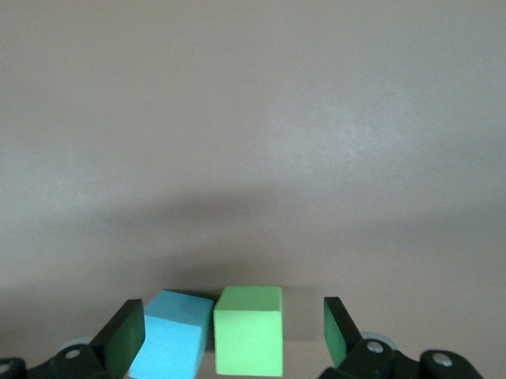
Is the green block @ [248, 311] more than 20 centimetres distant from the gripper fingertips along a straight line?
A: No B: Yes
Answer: A
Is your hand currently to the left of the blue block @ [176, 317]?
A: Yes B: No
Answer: B
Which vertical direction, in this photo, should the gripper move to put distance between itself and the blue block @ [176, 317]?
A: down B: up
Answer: B
